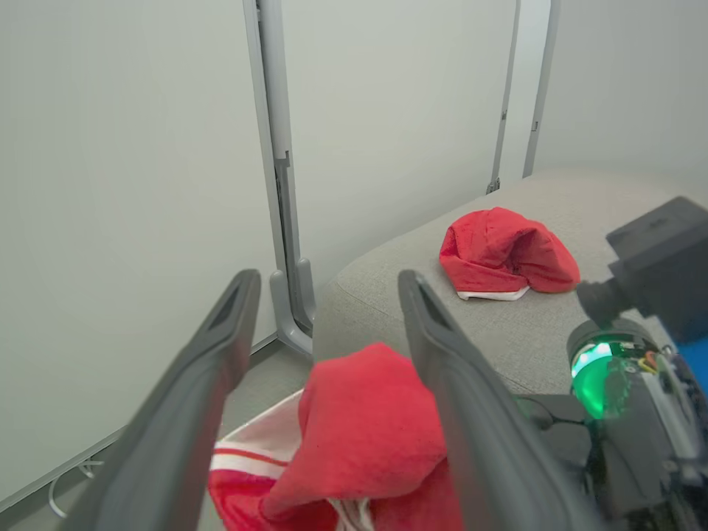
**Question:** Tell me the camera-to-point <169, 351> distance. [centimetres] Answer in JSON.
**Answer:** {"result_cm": 67.0}

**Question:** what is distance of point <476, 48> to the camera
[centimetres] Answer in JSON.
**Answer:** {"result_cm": 111.7}

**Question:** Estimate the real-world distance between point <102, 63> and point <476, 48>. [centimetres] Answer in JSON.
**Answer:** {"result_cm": 106.8}

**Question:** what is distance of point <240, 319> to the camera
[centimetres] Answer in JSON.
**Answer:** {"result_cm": 8.4}

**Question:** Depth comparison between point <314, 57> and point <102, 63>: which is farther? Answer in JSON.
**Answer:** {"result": "point <314, 57>"}

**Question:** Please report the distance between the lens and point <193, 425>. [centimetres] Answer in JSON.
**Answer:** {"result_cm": 6.3}

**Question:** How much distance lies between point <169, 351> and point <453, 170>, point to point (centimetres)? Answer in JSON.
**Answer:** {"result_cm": 104.3}

